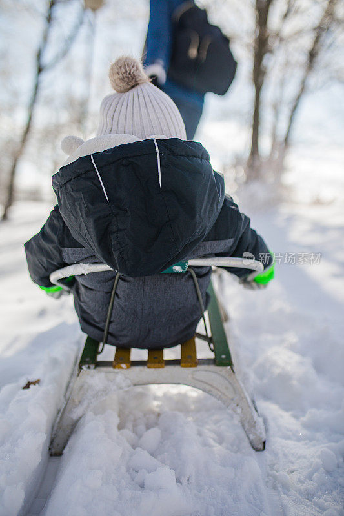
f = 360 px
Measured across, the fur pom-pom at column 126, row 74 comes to 8.3 cm.
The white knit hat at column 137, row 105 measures 17.4 cm across.
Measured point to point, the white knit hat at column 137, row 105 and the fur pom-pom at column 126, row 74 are 9.5 cm apart.
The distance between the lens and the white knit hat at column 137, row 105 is 84.7 cm.
